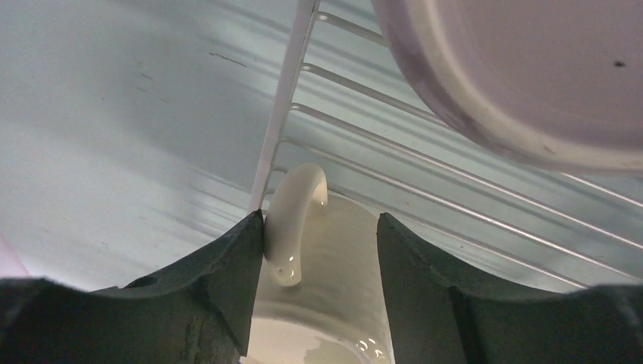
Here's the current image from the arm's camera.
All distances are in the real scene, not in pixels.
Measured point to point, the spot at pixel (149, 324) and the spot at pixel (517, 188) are 23.9 centimeters apart.
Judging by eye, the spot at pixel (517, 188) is 22.6 centimeters from the camera.
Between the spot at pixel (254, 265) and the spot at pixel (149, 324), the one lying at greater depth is the spot at pixel (254, 265).
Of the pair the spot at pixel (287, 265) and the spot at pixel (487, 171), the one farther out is the spot at pixel (487, 171).
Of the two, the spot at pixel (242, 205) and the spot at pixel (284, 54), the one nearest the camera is the spot at pixel (284, 54).
